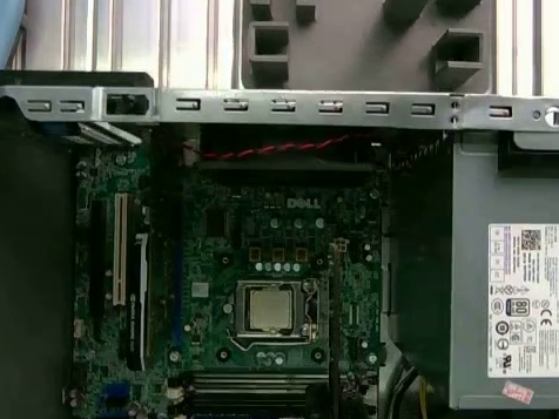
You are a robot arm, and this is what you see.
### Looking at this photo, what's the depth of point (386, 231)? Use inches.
14.9 in.

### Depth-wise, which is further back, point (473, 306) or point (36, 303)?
Point (36, 303).

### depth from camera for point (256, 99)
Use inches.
8.6 in.

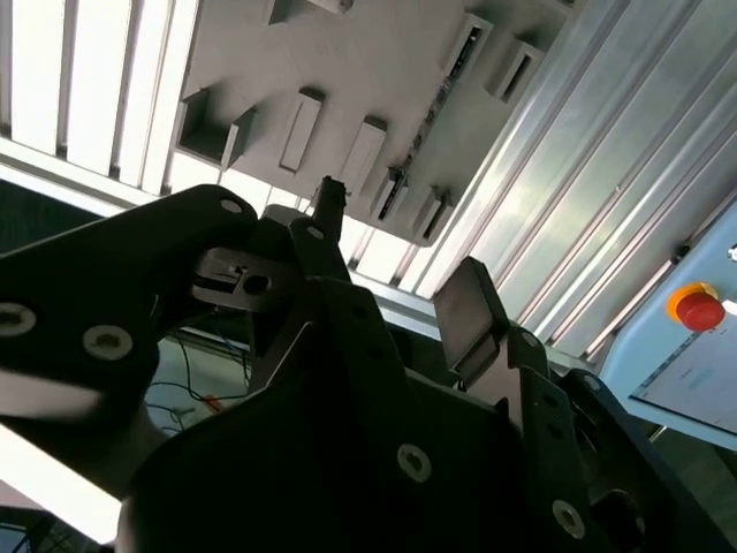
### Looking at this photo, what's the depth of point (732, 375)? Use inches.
15.4 in.

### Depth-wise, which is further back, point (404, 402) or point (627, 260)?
Point (627, 260).

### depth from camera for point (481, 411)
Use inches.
3.6 in.

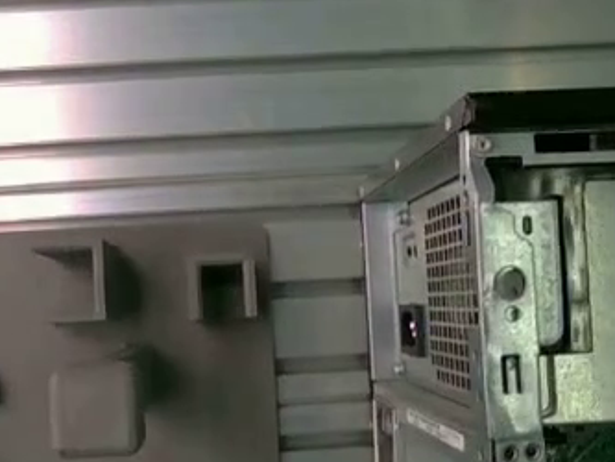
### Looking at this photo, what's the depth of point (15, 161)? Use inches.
14.6 in.

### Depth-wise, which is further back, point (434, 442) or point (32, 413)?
Point (32, 413).

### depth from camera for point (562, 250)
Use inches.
8.9 in.

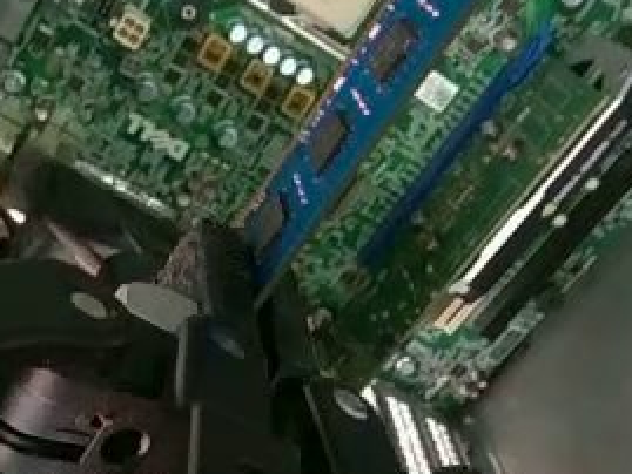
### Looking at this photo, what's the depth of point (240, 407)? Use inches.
4.4 in.

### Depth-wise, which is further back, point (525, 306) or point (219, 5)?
Point (525, 306).

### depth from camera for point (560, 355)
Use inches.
15.5 in.

